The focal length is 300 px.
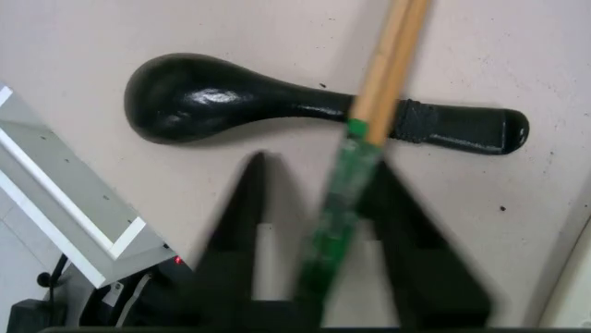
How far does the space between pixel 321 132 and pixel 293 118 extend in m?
0.01

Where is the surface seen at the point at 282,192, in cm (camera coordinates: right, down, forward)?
(-0.6, 1.1, 13.0)

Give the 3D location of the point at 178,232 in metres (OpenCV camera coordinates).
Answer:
(-0.052, 0.029, 0.134)

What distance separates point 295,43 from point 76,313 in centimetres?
86.7

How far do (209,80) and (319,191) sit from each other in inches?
2.47

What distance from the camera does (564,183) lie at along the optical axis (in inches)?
4.79

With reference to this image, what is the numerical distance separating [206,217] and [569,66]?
16.7 cm

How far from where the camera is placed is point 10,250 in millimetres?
987

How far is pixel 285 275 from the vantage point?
0.423ft

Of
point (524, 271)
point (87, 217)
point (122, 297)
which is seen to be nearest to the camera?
point (524, 271)

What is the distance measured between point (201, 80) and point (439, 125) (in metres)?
0.09

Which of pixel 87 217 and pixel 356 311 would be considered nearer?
pixel 356 311

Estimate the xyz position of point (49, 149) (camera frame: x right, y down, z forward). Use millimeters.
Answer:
(-431, -34, 520)

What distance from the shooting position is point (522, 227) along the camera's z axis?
122 millimetres

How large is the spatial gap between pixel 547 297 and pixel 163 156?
0.17 meters

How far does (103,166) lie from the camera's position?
0.14m

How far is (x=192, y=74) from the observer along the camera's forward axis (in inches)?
4.45

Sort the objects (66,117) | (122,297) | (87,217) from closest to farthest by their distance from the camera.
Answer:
(66,117) < (87,217) < (122,297)

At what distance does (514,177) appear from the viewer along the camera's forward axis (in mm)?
123

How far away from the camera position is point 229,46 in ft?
0.46

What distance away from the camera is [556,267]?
0.12 m

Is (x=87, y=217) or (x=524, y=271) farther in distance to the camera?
(x=87, y=217)
